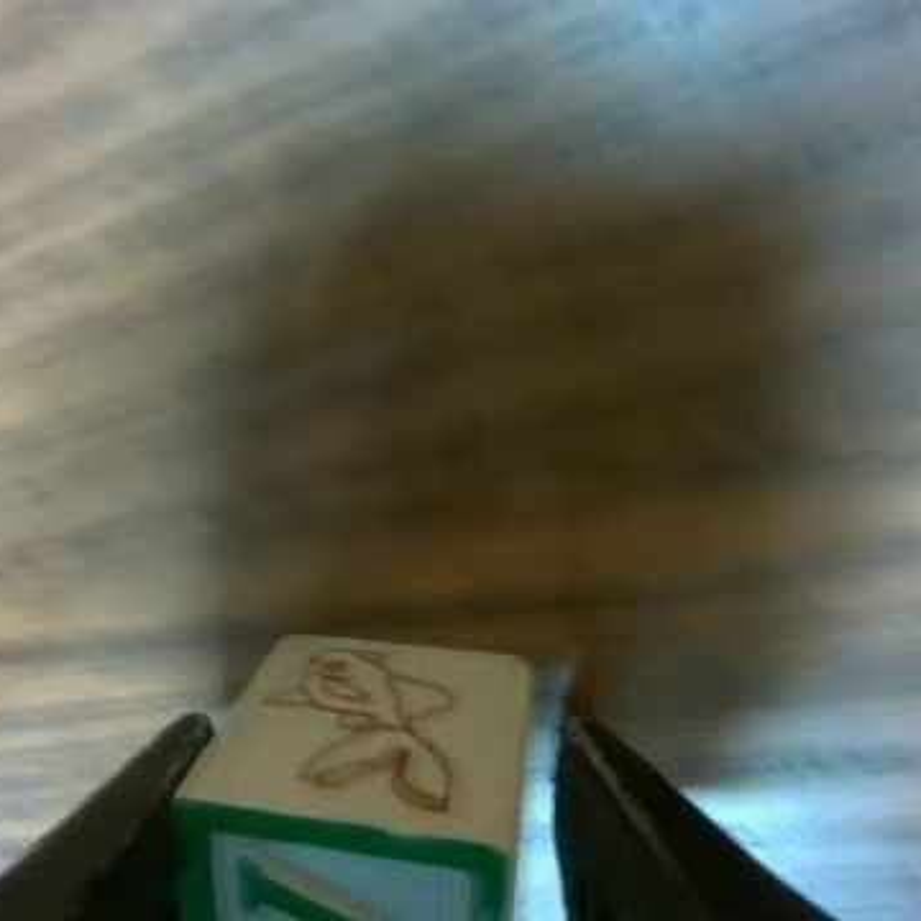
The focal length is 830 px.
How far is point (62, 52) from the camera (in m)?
0.09
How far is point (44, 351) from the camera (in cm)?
9.8
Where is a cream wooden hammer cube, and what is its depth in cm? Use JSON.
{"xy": [349, 796], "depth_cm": 7.4}
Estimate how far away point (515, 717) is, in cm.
8.5
